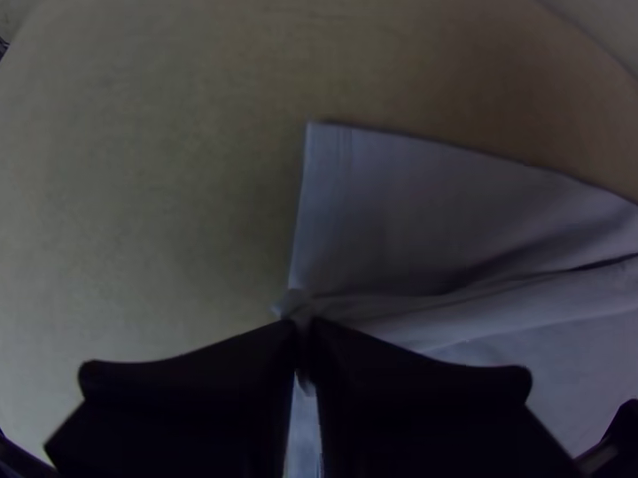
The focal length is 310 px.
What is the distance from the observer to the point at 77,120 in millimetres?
131

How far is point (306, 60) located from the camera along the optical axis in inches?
5.86

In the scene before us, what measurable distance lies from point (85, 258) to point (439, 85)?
8.58 inches

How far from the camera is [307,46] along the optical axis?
15.1 cm

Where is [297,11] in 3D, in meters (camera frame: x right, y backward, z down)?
(-0.012, -0.156, -0.146)

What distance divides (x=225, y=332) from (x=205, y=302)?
1.6 cm

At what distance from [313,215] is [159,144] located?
0.085 metres

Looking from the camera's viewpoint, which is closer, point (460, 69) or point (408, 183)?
point (408, 183)

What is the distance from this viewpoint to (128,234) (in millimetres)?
126

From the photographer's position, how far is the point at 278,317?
0.127 metres

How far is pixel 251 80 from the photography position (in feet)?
0.471

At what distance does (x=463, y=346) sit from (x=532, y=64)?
241 mm

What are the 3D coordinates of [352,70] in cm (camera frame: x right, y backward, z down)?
(1.9, -15.1, -9.3)

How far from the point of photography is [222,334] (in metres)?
0.124

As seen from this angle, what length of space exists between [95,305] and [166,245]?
2.01 inches

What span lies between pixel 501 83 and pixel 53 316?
31.6 cm

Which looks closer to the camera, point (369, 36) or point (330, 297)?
point (330, 297)

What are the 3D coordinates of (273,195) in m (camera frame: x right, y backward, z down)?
(-0.020, -0.135, -0.020)

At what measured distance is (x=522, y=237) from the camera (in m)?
0.140

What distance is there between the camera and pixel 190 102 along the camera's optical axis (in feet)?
0.455

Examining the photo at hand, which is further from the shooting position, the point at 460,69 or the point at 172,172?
the point at 460,69
